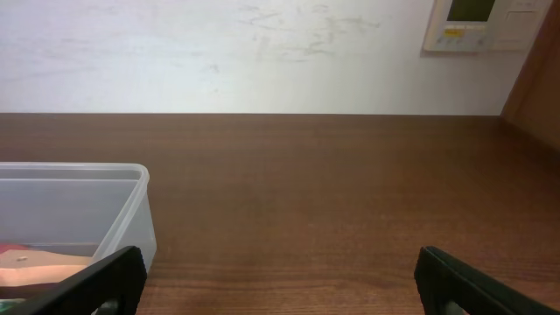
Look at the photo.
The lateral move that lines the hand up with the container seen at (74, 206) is 20.3 cm to the left.
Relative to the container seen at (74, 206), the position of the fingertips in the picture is lower.
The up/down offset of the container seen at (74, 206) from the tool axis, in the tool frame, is 9.0 cm down.
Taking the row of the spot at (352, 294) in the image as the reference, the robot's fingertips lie above it.
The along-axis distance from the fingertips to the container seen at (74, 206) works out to 16.1 cm.
